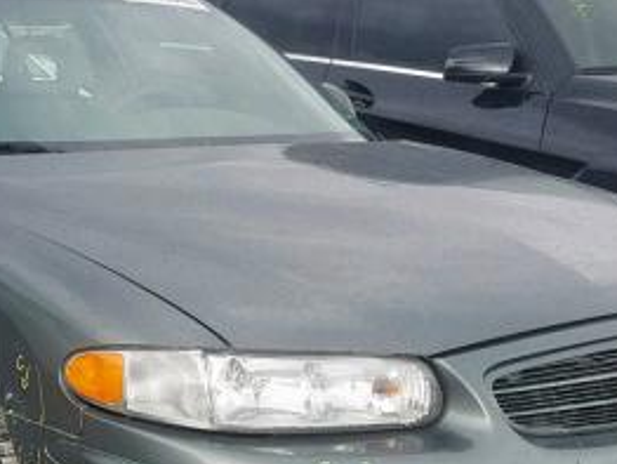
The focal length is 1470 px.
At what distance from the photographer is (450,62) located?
17.5ft

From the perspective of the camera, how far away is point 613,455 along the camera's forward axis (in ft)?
8.83

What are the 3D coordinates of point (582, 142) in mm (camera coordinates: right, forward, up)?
(929, 5179, 299)

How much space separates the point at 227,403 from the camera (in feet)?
8.06

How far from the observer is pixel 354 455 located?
249cm

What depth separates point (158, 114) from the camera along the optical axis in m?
3.72

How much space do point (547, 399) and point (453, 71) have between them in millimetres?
2788

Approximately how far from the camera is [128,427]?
246 centimetres

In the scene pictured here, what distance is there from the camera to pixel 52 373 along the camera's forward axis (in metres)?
2.53

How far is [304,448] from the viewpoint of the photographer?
247 centimetres

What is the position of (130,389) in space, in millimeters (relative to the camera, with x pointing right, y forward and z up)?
(-301, 2472, -267)

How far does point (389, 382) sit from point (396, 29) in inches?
141

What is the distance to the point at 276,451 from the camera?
8.04 feet

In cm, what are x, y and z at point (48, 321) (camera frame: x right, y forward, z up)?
(-46, 258, -16)

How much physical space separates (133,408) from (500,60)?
312cm

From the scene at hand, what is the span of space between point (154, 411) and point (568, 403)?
774 mm

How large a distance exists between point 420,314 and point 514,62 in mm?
2887

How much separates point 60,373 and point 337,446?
19.6 inches
